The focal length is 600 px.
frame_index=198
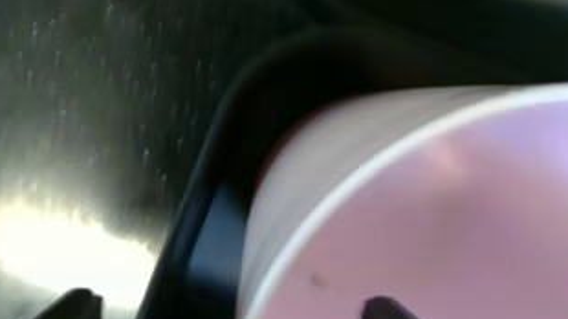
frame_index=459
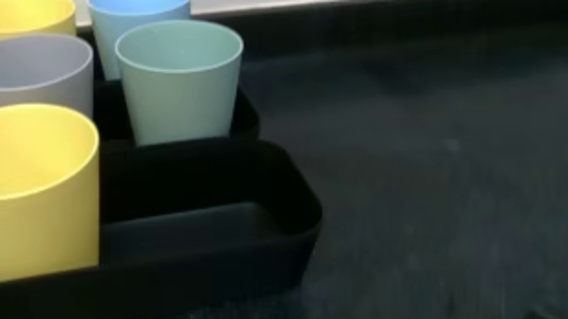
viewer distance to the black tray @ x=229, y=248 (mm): 265
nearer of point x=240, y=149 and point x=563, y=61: point x=240, y=149
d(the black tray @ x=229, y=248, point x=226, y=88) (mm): 106
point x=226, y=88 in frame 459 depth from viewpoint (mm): 334
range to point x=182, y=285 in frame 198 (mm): 152
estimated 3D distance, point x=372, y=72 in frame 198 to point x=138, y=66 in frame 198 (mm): 57
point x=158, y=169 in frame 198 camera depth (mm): 148
